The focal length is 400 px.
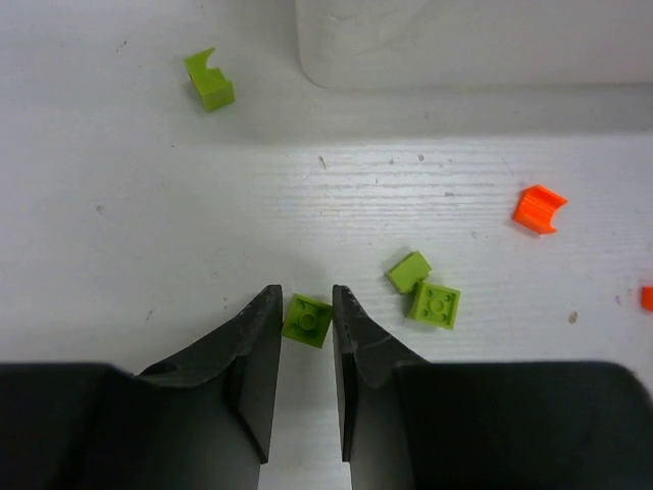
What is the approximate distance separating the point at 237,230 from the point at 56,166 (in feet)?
0.24

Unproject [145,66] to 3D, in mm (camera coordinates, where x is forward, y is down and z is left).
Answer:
(160, -74, 74)

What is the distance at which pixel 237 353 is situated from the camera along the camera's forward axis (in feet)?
0.27

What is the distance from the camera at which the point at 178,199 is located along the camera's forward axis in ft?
0.52

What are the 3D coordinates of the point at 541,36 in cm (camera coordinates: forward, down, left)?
(13.2, -7.2, -7.1)

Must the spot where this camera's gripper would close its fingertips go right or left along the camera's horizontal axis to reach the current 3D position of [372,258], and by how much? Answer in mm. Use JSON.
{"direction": "right", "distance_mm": 24}

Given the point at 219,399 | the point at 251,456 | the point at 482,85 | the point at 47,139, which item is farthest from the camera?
the point at 482,85

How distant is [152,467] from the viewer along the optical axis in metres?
0.05

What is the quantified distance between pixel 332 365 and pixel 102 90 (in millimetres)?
143

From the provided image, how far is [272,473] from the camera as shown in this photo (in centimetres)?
15.5

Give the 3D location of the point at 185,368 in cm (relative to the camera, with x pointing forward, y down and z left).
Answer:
(7.2, 2.1, 2.6)

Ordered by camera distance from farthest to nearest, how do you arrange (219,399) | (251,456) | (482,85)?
(482,85)
(251,456)
(219,399)

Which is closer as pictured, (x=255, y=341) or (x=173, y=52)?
(x=255, y=341)

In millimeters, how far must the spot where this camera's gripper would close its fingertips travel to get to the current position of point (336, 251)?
24

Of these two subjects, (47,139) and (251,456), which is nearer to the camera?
(251,456)

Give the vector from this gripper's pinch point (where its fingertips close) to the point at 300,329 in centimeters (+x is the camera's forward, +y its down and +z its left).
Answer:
(0.4, 1.4, 0.5)

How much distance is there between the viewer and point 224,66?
0.538 feet

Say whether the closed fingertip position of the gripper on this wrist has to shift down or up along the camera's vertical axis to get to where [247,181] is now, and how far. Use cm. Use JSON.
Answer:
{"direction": "up", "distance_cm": 4.4}

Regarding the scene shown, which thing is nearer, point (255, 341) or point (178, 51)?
point (255, 341)

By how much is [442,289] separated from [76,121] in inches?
6.22

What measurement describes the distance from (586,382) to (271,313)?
0.10 m

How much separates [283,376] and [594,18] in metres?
0.16

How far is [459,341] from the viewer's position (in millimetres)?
169

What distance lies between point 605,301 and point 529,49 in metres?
0.12

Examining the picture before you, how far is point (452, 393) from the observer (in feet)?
0.10

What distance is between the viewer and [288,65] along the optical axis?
168mm

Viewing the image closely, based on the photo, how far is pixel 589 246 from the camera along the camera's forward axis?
0.18 metres
